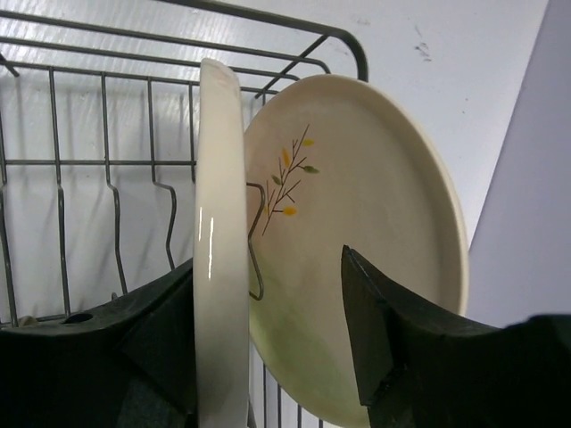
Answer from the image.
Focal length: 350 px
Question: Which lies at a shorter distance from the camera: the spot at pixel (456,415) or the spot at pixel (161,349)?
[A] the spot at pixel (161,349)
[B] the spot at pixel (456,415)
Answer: [B] the spot at pixel (456,415)

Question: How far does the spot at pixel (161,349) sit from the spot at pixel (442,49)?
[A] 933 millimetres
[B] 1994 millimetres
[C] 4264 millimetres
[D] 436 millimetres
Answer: [D] 436 millimetres

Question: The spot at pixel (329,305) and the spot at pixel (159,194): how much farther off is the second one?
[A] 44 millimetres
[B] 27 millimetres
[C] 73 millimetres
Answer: [C] 73 millimetres

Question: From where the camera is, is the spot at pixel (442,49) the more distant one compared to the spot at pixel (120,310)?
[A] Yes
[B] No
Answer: [A] Yes

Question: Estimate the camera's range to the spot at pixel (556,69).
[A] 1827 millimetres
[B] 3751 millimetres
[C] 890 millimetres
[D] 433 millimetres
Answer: [D] 433 millimetres

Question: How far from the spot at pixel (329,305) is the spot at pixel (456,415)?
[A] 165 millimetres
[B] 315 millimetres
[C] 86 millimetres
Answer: [A] 165 millimetres

